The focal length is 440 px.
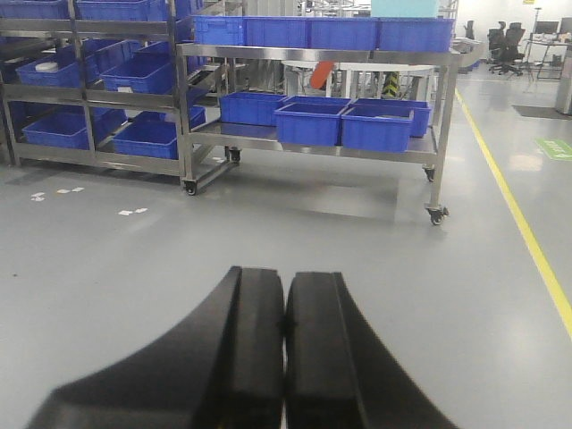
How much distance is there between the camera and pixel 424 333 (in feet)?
5.104

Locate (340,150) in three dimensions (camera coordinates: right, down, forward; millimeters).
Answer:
(338, -230, 2294)

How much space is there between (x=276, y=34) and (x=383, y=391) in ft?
7.959

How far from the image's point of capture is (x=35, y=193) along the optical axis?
8.960ft

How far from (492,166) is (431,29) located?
1632mm

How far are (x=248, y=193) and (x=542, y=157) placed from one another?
2.418 meters

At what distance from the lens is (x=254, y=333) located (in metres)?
0.091

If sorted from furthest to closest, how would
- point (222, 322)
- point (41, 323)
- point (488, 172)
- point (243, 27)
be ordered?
point (488, 172)
point (243, 27)
point (41, 323)
point (222, 322)

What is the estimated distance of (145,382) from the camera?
0.065 meters

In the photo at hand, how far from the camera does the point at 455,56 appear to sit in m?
2.053

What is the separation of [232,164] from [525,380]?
235.9cm

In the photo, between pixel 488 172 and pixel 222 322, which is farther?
pixel 488 172

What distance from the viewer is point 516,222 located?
96.23 inches

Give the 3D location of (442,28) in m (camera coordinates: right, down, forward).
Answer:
(0.785, -0.785, 2.093)

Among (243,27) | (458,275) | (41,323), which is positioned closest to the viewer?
(41,323)

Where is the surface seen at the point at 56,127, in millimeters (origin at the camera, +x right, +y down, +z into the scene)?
(-1611, -495, 3262)

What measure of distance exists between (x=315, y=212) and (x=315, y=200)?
0.581ft

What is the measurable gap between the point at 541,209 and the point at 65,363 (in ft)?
8.442

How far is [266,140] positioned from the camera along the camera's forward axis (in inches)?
96.53

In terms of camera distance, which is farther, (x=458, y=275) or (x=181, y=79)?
(x=181, y=79)

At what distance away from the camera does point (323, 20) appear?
7.044 ft

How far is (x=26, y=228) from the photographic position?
7.515 ft

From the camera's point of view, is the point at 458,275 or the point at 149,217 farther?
the point at 149,217
